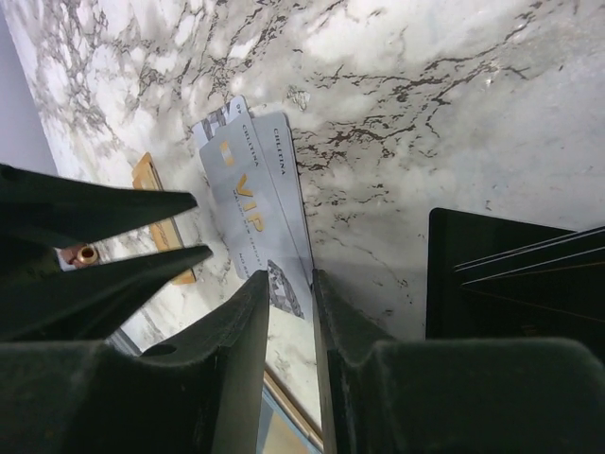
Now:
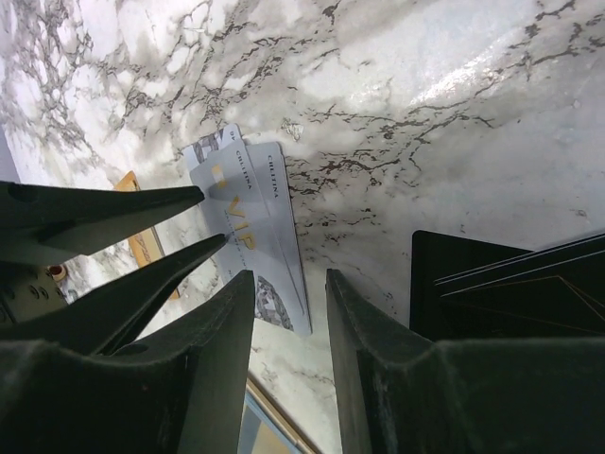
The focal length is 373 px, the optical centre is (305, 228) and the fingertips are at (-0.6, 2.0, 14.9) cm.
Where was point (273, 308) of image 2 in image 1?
[283, 294]
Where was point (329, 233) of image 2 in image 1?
[339, 213]
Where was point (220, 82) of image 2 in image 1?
[225, 51]
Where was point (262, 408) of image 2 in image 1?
[275, 398]
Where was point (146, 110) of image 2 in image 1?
[158, 87]
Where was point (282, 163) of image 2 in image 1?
[288, 136]
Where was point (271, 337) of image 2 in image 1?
[283, 324]
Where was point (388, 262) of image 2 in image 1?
[402, 245]
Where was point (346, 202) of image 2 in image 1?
[356, 178]
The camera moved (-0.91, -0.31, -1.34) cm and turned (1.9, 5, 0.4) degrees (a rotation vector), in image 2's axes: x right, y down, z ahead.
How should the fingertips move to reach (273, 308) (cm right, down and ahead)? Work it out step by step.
Same point in image 1: (283, 294)
Lens distortion: small
Without the rotation = (283, 294) rotated by (-1.9, -5, -0.4) degrees = (250, 308)
Disparity in x = 250 - 273 = -23 px
Pixels from centre = 250 - 305 = -55 px
Depth = (focal length * move right - pixels from centre * move ahead) / disparity = (373 * (-0.91) - (-55) * (-1.34)) / (-23) = (-339.43 - 73.7) / (-23) = -413.13 / (-23) = 18.0 cm
Right of the camera = (x - centre x) * depth / focal length = (273 - 305) * 18.0 / 373 = -1.5 cm
Down from the camera = (y - centre y) * depth / focal length = (308 - 228) * 18.0 / 373 = 3.9 cm
Offset = (right, down, depth) - fingertips = (-1.5, 3.9, 18.0) - (-0.6, 2.0, 14.9) = (-0.9, 1.9, 3.1) cm
Is that point where the fingertips would close? no
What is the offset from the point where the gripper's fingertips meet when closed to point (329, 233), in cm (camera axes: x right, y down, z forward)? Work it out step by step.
Same point in image 1: (339, 213)
Lens distortion: small
Without the rotation = (339, 213) rotated by (-1.9, -5, -0.4) degrees = (306, 225)
Disparity in x = 306 - 329 = -23 px
Pixels from centre = 306 - 305 = 1 px
Depth = (focal length * move right - pixels from centre * move ahead) / disparity = (373 * (-0.91) - 1 * (-1.34)) / (-23) = (-339.43 - (-1.34)) / (-23) = -338.09 / (-23) = 14.7 cm
Right of the camera = (x - centre x) * depth / focal length = (329 - 305) * 14.7 / 373 = 0.9 cm
Down from the camera = (y - centre y) * depth / focal length = (233 - 228) * 14.7 / 373 = 0.2 cm
Offset = (right, down, depth) - fingertips = (0.9, 0.2, 14.7) - (-0.6, 2.0, 14.9) = (1.5, -1.8, -0.2) cm
Is that point where the fingertips would close? maybe
